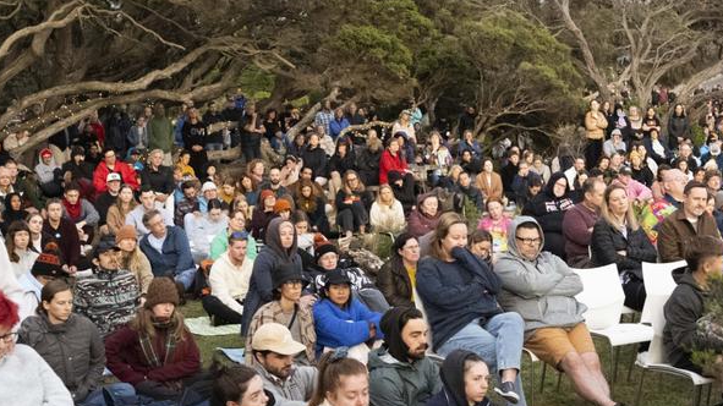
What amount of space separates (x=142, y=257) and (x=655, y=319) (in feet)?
15.5

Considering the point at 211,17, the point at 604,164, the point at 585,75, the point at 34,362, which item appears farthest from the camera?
the point at 585,75

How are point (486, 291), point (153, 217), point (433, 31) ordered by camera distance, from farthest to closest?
point (433, 31)
point (153, 217)
point (486, 291)

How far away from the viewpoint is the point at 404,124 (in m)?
20.5

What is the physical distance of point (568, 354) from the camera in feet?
21.5

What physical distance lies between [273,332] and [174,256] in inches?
192

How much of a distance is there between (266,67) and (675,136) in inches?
362

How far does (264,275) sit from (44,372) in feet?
11.1

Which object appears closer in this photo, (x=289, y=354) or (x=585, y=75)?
(x=289, y=354)

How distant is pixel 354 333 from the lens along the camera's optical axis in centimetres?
676

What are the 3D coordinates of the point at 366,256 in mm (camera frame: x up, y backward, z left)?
(-488, -9999, -52)

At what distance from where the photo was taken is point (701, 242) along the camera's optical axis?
657cm

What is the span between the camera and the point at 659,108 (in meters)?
32.0

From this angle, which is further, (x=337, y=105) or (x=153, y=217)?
(x=337, y=105)

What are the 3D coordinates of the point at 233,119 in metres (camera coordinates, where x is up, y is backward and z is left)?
(1.56, -20.47, 2.37)

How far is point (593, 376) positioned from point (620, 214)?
129 inches

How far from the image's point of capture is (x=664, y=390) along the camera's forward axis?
23.5 feet

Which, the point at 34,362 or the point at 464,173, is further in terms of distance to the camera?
the point at 464,173

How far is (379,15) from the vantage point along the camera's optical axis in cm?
2021

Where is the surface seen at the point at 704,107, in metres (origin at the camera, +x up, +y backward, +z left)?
(3.25, -35.78, -11.56)

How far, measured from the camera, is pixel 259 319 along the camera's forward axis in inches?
262

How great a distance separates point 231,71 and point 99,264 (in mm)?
12516

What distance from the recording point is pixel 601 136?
57.4 feet
